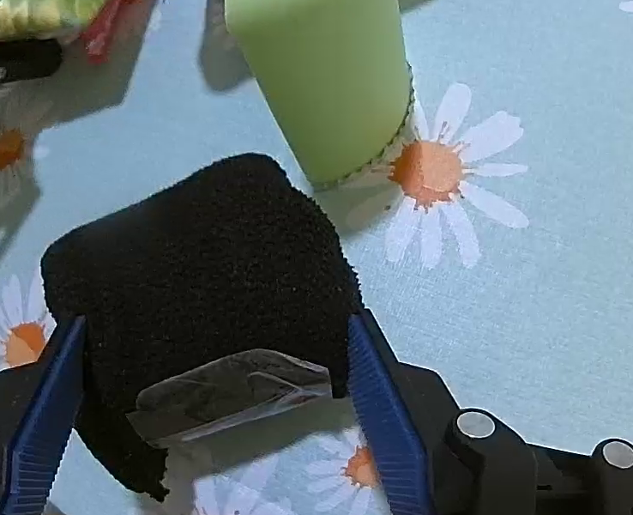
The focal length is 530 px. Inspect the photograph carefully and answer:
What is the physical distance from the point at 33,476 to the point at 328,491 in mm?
91

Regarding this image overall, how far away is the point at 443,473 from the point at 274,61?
3.57 inches

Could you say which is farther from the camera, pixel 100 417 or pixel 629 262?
pixel 629 262

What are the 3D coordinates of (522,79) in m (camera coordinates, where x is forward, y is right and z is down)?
(0.167, 0.074, -0.058)

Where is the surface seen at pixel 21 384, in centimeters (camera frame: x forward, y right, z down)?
(8.4, -5.3, 2.5)

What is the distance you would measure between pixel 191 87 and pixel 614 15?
0.173 metres

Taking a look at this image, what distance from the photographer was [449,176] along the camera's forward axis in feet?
0.536

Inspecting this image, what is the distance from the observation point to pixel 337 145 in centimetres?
15.1

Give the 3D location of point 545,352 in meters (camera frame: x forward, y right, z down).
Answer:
(0.142, 0.067, 0.028)

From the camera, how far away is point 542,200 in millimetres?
155

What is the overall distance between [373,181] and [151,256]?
3.03 inches

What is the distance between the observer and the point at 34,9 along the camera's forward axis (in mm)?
158

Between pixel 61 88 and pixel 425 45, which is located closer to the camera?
pixel 425 45

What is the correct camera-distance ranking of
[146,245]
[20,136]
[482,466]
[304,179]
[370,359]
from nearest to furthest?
[482,466], [370,359], [146,245], [304,179], [20,136]

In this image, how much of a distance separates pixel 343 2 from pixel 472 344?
98 millimetres

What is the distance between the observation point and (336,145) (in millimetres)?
151

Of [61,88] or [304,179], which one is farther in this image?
[61,88]

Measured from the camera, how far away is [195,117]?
7.49 inches

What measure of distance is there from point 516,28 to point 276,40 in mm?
114

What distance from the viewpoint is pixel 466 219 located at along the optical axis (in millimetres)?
158

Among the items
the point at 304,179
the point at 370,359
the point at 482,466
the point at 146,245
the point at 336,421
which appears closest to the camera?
the point at 482,466

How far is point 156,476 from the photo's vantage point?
13.4cm

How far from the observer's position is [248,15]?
0.100 meters
